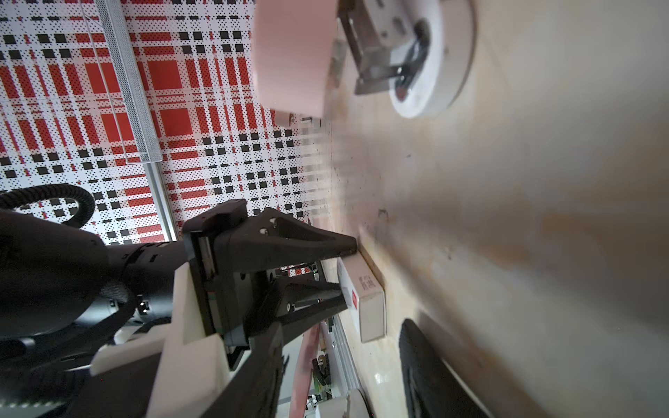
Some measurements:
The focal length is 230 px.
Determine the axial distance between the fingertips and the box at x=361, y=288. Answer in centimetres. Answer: 3.5 centimetres
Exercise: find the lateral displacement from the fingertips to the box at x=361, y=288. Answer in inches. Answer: Right 0.5 inches
